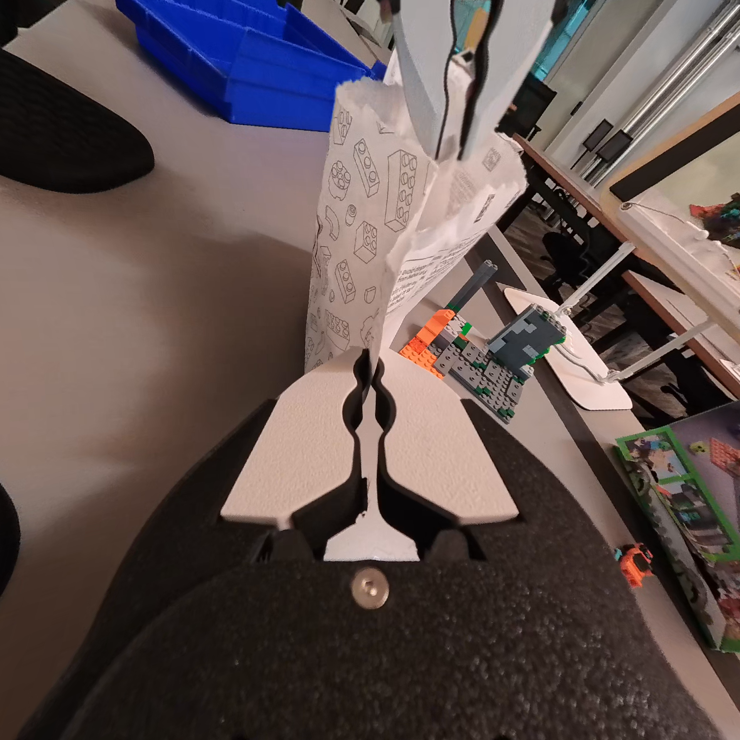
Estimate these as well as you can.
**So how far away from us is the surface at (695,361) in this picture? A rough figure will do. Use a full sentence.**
From the look of it, the surface at (695,361) is 54 inches from the camera.

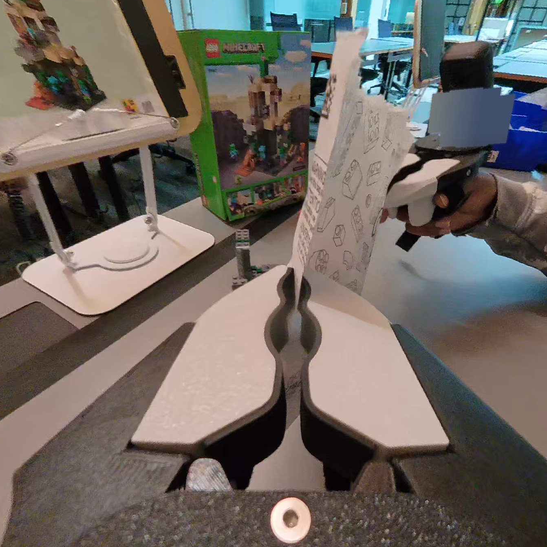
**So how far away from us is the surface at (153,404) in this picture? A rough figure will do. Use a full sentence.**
From the look of it, the surface at (153,404) is 3 inches from the camera.

